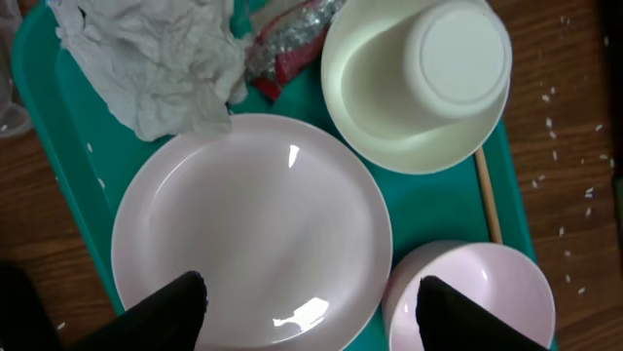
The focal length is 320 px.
> how much the gripper must go left-right, up-down and front-back for touching the crumpled napkin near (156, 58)? Give it in cm. Use signs: + is right and up and forward.
(-8.4, 5.4, 10.9)
